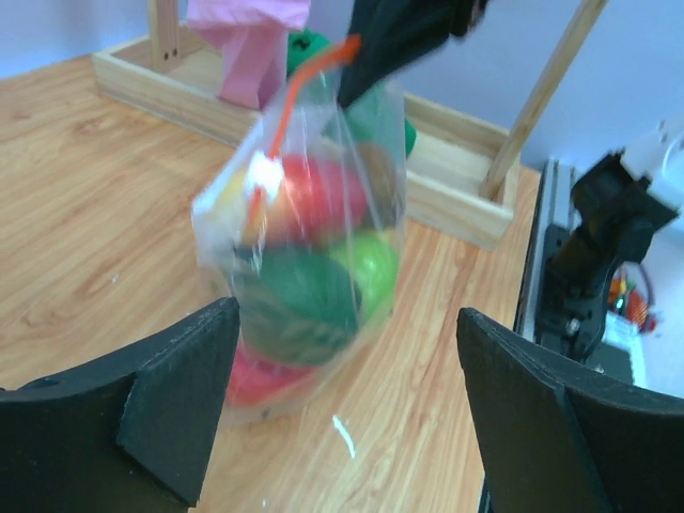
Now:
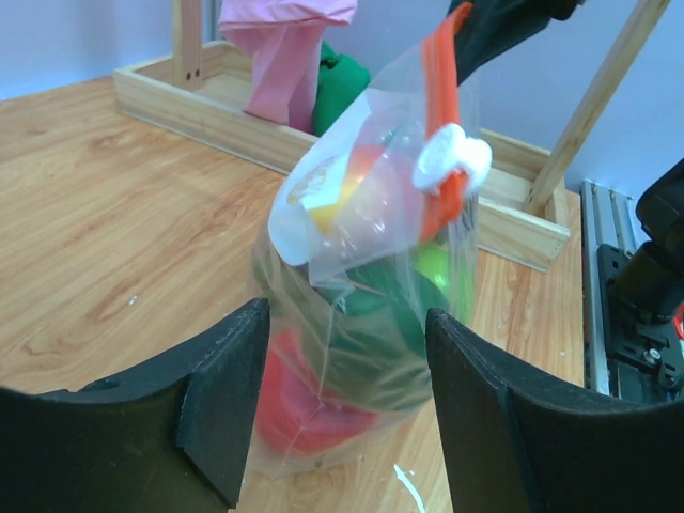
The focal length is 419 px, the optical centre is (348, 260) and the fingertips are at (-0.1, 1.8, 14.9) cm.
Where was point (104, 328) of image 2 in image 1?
[90, 303]
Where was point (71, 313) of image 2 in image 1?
[61, 290]
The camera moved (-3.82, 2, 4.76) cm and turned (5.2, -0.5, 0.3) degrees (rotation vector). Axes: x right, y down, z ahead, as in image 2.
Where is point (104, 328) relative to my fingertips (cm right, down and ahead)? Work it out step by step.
Same point in image 1: (90, 303)
Lens distortion: small
Without the rotation = (90, 303) rotated by (-5.2, 0.5, -0.3) degrees = (92, 343)
Disparity in y = 343 - 328 = 15 px
Pixels from centre = 343 - 260 = 83 px
Depth = (focal length × move down - pixels from centre × move ahead) / disparity = (419 × 2 - 83 × 4.76) / 15 = (838 - 395.08) / 15 = 442.92 / 15 = 29.5 cm
Right of the camera ≈ -17.4 cm
Down from the camera ≈ 4.9 cm
Offset = (right, down, depth) - fingertips = (-17.4, 4.9, 29.5) - (-0.1, 1.8, 14.9) = (-17.3, 3.1, 14.6) cm
Between the fingers? no
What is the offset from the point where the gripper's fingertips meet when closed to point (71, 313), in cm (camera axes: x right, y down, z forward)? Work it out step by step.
Same point in image 1: (61, 290)
Lens distortion: small
Without the rotation = (61, 290) rotated by (-5.2, 0.5, -0.3) degrees = (64, 330)
Disparity in y = 330 - 313 = 17 px
Pixels from centre = 330 - 260 = 70 px
Depth = (focal length × move down - pixels from centre × move ahead) / disparity = (419 × 2 - 70 × 4.76) / 17 = (838 - 333.2) / 17 = 504.8 / 17 = 29.7 cm
Right of the camera ≈ -20.0 cm
Down from the camera ≈ 3.8 cm
Offset = (right, down, depth) - fingertips = (-20.0, 3.8, 29.7) - (-0.1, 1.8, 14.9) = (-19.9, 2.0, 14.8) cm
Between the fingers? no
